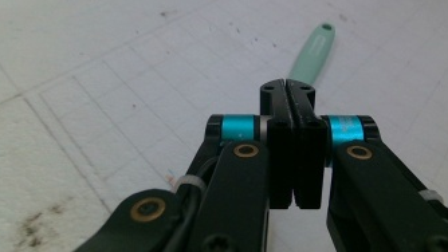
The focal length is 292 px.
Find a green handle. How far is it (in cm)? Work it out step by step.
Position in the image: (313, 54)
Edges: (304, 49), (326, 60)
Span in pixels = sqrt((326 - 304)^2 + (60 - 49)^2) = 25 px
Actual span: about 1.8 cm
Depth = focal length * actual span / span in pixels = 292 * 1.8 / 25 = 21.0 cm
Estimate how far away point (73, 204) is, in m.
0.130
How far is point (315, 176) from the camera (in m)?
0.078
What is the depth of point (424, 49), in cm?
23.1
